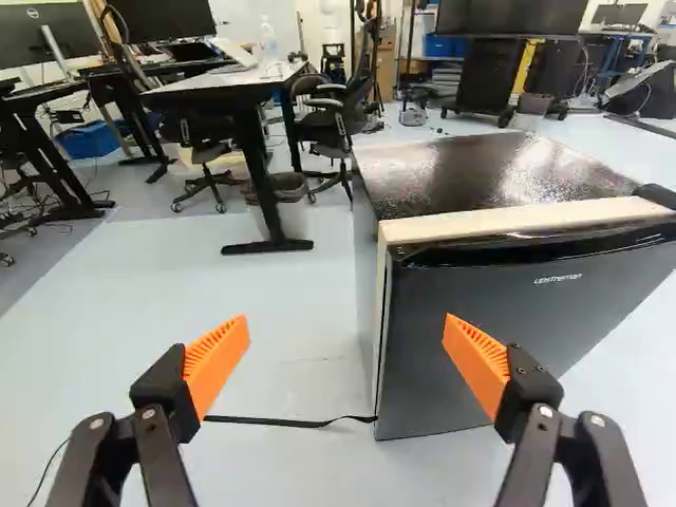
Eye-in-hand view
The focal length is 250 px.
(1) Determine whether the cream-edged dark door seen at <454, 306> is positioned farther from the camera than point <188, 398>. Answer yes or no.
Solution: yes
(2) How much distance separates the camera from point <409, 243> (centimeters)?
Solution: 31.7 centimeters
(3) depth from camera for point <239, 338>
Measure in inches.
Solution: 6.6 inches
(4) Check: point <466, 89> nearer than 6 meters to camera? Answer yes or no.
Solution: yes
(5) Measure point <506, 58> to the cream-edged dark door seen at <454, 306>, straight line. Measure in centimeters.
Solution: 410.2 centimeters
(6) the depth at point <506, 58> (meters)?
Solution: 3.014 meters
